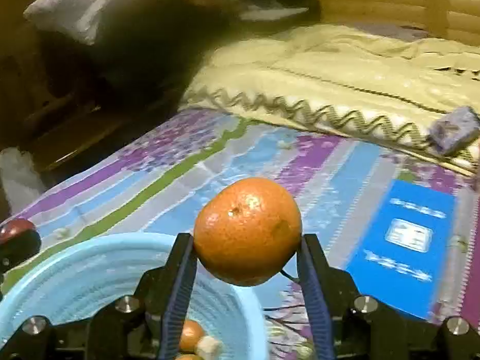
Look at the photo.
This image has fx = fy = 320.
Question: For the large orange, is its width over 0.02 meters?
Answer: yes

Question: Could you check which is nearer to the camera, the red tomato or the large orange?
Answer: the large orange

